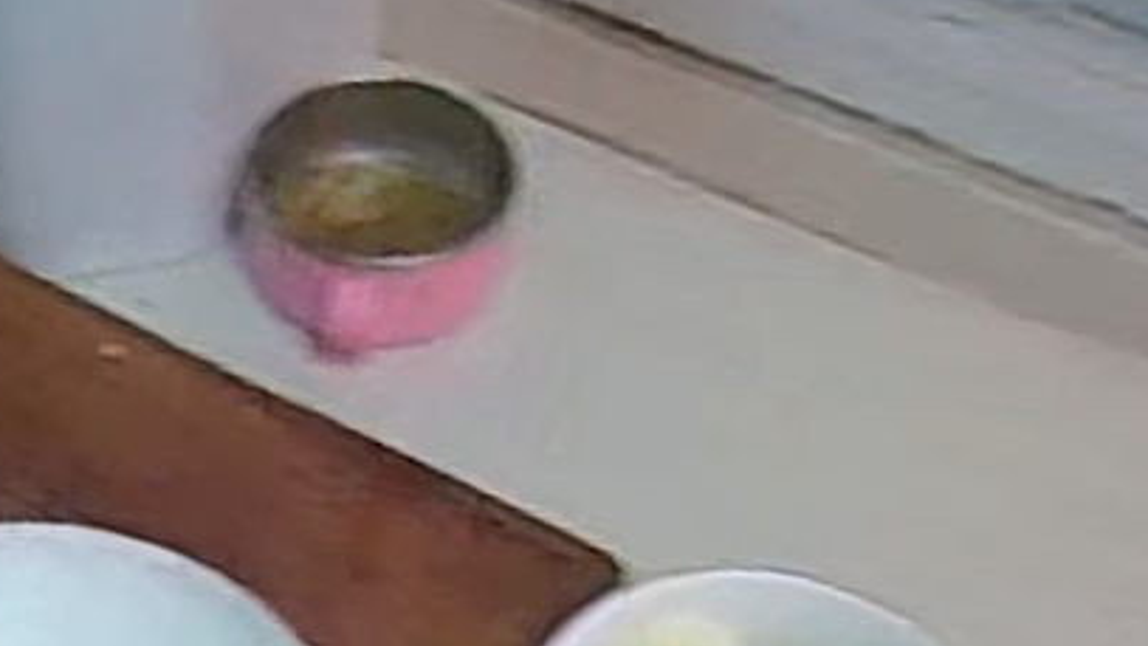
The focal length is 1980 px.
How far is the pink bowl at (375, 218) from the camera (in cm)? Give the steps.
Edges: (229, 205), (516, 205)
Physical span ≈ 10.8 cm
Apparent span = 516 − 229 = 287 px
Depth = focal length × physical span / apparent span = 1980 × 10.8 / 287 = 74.5 cm
